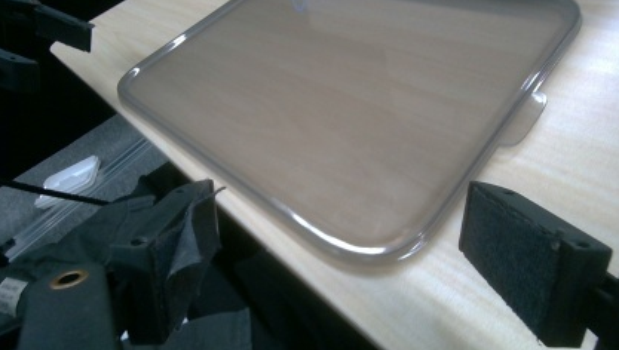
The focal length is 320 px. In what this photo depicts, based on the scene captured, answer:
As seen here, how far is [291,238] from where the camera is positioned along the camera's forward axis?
166 mm

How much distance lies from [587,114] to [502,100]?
40 mm

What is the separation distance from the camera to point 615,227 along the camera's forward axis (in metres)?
0.133

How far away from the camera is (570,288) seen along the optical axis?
0.065 m

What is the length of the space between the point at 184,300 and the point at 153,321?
10 millimetres

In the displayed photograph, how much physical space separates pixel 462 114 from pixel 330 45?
0.125 metres

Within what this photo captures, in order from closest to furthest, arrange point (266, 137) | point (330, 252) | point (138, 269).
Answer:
point (138, 269) → point (330, 252) → point (266, 137)

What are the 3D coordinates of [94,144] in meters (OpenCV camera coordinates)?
(-0.852, -0.120, 1.265)

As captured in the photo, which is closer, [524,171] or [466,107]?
[524,171]

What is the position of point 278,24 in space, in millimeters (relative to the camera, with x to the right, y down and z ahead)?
(-30, -142, 304)

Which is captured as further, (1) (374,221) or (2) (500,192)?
(1) (374,221)

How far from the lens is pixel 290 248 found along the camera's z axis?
0.163 meters

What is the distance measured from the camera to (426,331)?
12.7 centimetres

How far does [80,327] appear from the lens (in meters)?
0.050

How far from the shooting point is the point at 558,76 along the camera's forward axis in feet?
0.617

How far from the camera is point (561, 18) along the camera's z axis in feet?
0.712

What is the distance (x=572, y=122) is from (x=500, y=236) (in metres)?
0.132

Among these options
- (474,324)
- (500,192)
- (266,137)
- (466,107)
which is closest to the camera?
(500,192)

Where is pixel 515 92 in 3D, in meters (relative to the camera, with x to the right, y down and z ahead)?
(0.121, -0.048, 0.189)

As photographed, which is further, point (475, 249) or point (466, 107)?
point (466, 107)

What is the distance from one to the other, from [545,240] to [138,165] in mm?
1243

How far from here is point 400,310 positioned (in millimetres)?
134

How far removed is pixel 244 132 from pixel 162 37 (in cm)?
20.8
